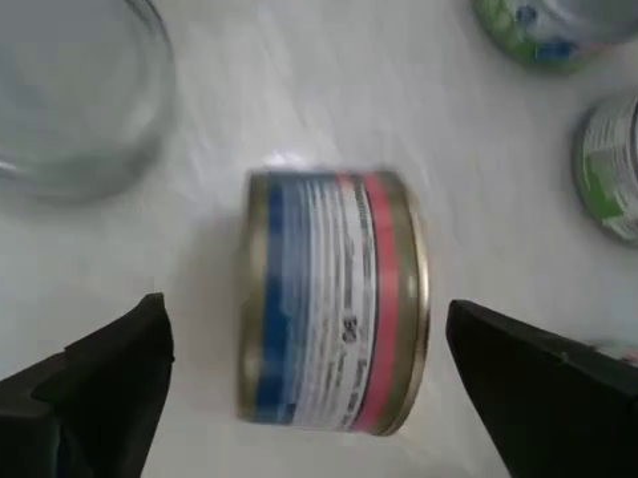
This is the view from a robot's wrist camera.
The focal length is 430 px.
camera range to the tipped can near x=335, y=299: 11.1 centimeters
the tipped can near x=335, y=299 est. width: 4.8 centimeters
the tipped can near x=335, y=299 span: 7.5 centimeters
